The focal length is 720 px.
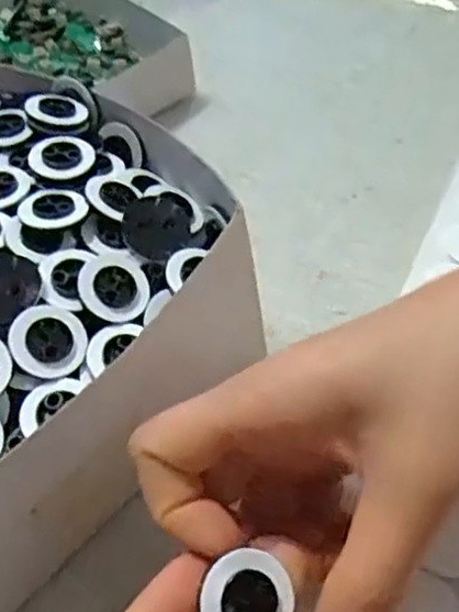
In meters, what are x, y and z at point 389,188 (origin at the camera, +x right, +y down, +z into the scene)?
(0.092, -0.068, 0.414)

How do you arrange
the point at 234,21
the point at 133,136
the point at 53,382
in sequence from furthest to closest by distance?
the point at 234,21 → the point at 133,136 → the point at 53,382

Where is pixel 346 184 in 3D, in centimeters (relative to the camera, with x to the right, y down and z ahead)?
(6.8, -7.0, 41.4)

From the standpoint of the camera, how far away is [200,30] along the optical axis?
535mm

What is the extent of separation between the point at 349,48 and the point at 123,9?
0.161 meters

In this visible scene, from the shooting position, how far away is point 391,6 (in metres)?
0.531

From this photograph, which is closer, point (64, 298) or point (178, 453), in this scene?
point (178, 453)

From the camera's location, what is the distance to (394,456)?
0.189 metres

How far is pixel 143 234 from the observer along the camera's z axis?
287 millimetres

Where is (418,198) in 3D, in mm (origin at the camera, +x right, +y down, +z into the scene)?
(108, -61, 407)

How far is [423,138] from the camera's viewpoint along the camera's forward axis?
1.473 ft

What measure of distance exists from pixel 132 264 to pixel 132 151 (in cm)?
7.1

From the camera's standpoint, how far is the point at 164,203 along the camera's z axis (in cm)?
29.3

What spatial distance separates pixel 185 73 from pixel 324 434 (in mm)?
331

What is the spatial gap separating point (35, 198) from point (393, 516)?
0.184 m

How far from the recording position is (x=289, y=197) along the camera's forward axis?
420mm

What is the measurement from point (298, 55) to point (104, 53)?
0.137 metres

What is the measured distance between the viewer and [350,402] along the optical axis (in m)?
0.193

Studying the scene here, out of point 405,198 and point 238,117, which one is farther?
point 238,117

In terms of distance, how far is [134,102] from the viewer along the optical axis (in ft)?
1.509

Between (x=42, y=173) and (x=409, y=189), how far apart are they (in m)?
0.215

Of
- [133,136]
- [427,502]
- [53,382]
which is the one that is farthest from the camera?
[133,136]

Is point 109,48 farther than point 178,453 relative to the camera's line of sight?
Yes
